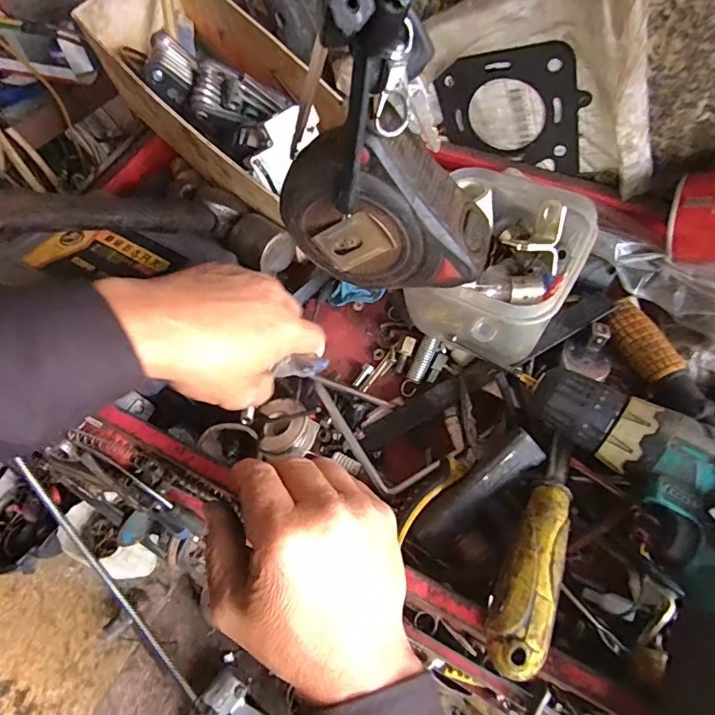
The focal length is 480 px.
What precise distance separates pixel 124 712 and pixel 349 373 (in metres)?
1.274

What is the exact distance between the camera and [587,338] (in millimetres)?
358

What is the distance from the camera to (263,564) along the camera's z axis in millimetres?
217

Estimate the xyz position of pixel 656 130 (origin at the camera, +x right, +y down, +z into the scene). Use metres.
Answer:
(0.218, -0.165, 0.348)

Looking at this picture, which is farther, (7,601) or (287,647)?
(7,601)

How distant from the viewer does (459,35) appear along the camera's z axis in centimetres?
34.1

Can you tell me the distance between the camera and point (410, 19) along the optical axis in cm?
13.9

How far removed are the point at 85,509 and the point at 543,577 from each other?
1.262 meters

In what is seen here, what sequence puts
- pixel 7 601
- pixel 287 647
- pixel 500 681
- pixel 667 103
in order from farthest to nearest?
pixel 7 601 > pixel 500 681 > pixel 667 103 > pixel 287 647

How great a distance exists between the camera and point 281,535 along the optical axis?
0.703 feet

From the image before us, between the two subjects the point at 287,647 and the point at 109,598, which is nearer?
the point at 287,647

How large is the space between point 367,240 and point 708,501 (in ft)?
0.723

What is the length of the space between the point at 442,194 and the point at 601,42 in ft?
0.695

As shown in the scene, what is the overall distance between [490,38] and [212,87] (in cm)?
21.0

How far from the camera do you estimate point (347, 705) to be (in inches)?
8.45

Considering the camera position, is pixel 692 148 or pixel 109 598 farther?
pixel 109 598

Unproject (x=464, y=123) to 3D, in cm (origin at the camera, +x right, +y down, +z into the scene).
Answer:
(9.1, -20.1, 41.0)

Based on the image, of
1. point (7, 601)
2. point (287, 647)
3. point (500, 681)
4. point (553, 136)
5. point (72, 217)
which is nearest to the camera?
point (287, 647)

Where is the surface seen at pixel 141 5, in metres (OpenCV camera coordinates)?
(-0.183, -0.299, 0.407)

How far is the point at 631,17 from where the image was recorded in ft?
0.927

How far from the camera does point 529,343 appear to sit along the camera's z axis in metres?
0.330

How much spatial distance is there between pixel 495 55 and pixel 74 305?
1.085 feet

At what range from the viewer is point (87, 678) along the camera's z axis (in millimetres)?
1199
